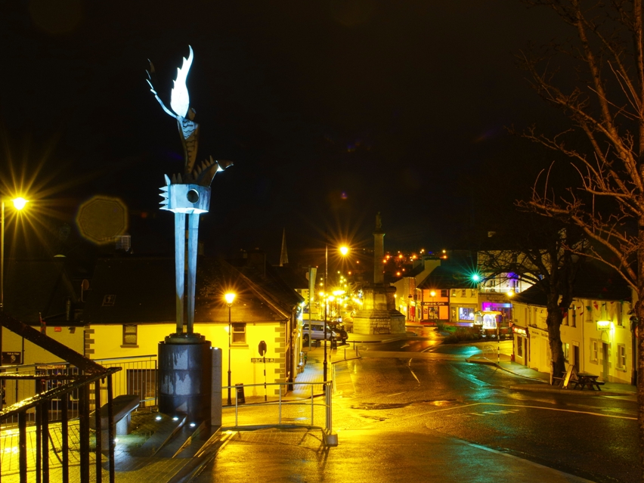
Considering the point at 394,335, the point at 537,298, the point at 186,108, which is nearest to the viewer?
the point at 186,108

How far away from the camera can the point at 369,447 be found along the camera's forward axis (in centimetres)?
1210

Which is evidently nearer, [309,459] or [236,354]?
[309,459]

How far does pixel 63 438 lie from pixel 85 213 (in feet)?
184

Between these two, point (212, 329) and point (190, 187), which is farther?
point (212, 329)

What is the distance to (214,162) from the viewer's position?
12630 millimetres

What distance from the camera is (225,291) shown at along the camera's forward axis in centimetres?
3179

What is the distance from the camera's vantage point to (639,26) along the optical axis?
7.55 meters

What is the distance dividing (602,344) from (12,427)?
31.1 meters

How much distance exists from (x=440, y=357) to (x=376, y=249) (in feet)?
72.6

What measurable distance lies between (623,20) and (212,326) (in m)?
26.3

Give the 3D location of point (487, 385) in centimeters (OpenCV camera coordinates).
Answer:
(748, 654, 2907)

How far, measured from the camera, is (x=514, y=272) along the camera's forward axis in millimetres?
33990

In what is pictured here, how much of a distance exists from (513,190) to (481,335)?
37.1 m

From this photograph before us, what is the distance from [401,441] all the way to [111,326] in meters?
22.7

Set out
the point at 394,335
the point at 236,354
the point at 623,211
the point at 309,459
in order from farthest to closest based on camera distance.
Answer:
the point at 394,335
the point at 236,354
the point at 309,459
the point at 623,211

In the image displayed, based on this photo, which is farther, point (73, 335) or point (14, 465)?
point (73, 335)

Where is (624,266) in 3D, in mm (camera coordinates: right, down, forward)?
(3631, 300, 7630)

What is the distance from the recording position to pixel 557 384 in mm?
30702

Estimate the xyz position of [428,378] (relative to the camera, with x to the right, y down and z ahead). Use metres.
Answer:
(5.30, 6.82, 32.09)

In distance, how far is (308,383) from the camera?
47.5 feet

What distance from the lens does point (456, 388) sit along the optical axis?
2716cm

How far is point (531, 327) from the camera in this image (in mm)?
42002
